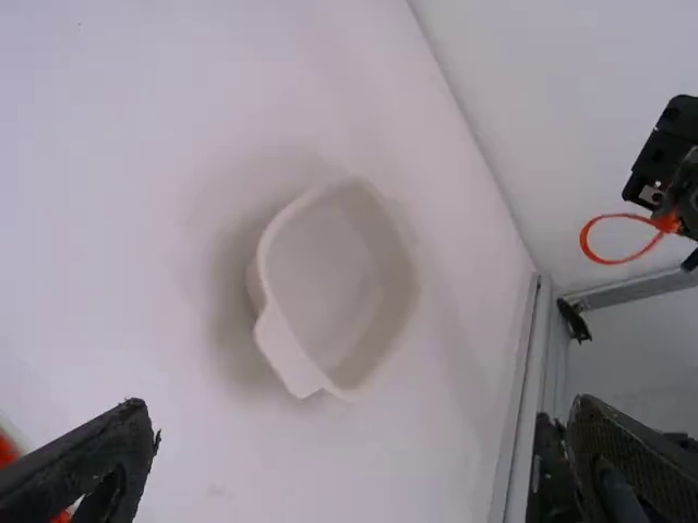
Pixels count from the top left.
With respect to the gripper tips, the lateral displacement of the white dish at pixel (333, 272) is 23 millimetres left.
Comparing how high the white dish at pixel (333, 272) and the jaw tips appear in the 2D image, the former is higher.
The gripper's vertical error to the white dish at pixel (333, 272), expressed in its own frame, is 99 millimetres down.
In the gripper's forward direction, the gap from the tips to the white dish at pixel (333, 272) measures 266 millimetres.
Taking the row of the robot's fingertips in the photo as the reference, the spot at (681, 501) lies below it.
